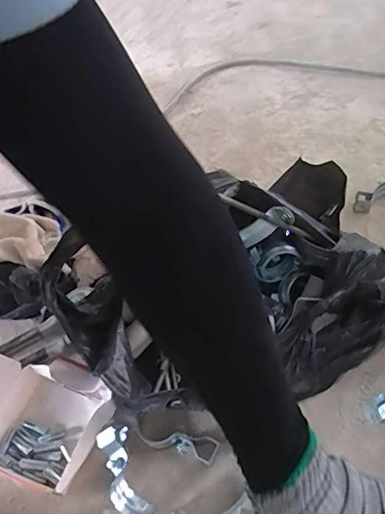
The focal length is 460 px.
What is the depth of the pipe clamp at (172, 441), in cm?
49.7
